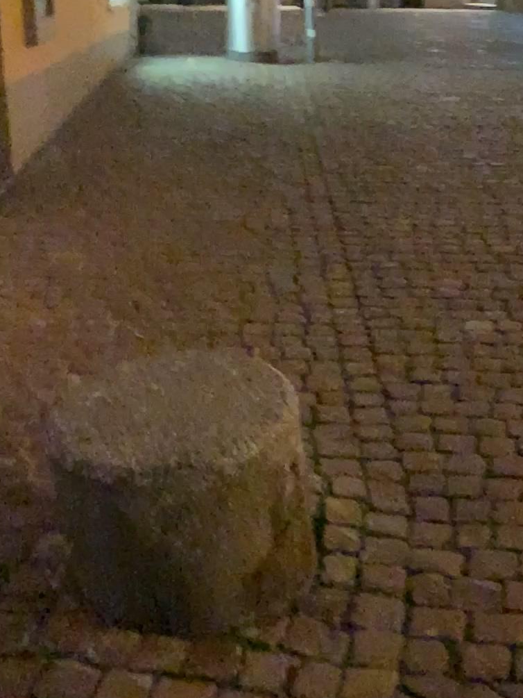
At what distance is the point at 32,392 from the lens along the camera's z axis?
10.1ft

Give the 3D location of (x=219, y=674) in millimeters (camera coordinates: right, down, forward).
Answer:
(-77, 589, 1969)

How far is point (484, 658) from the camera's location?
1975 millimetres

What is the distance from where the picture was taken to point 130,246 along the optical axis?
14.6 ft

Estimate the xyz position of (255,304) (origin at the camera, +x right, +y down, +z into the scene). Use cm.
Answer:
(-2, -15, 381)

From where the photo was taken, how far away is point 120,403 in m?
2.14

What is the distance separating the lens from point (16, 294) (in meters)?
3.87

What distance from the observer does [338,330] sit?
3.57 m

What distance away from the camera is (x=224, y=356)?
7.67ft

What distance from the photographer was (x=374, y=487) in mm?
2587

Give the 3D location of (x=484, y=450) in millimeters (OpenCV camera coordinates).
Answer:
(563, 255, 2729)

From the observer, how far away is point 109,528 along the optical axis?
201 cm
